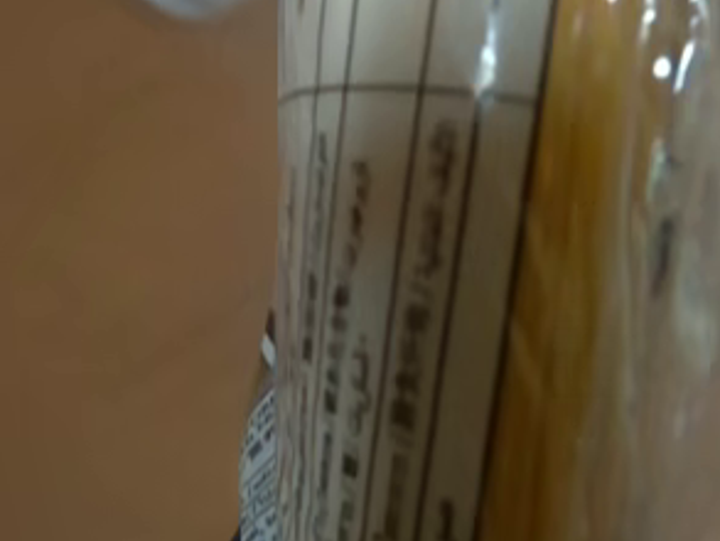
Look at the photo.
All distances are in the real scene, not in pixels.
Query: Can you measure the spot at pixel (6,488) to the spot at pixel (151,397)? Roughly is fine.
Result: About 8 centimeters
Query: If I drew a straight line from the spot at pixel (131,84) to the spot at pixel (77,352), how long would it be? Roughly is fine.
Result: About 11 centimeters
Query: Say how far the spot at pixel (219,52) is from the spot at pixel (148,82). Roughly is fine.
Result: About 3 centimeters
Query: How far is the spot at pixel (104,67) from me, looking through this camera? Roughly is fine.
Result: About 33 centimeters
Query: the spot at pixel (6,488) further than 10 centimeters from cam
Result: Yep
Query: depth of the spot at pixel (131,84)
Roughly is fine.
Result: About 33 centimeters
